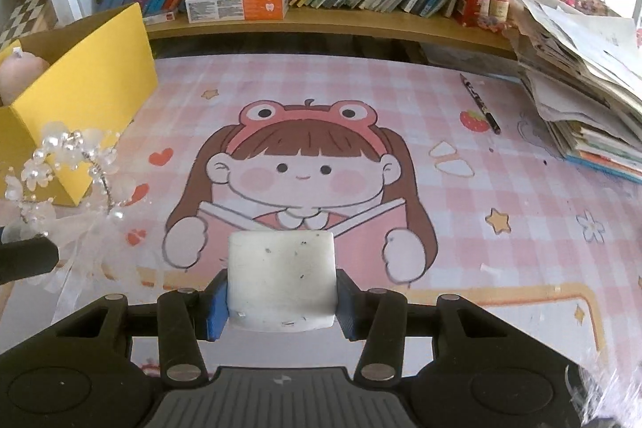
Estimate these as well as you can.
Splitting the image down the middle and listing items per half, on which half's list, left or right, does the yellow box seen at (100, 77) not appear?
Answer: Right
Would the pen seen at (469, 87) need a longer hook than the white speckled block seen at (280, 273) to pull it in to the camera?
Answer: Yes
If a sheet were pulled sideways across the picture so it covered the pen seen at (469, 87) before the white speckled block seen at (280, 273), which side would it come from, left or right?
Answer: Right
Which way, right or left, should the view swing so the shot moves off the pen seen at (469, 87) and onto the white speckled block seen at (280, 273)?
Answer: Left
Suppose the yellow box seen at (100, 77) gets flicked horizontally so it leaves the picture as soon as possible. Does it go left or right?
Answer: Left
To focus on the pen seen at (469, 87) instead of the white speckled block seen at (280, 273), should a photographer set the lens nearer or farther?
Answer: Farther
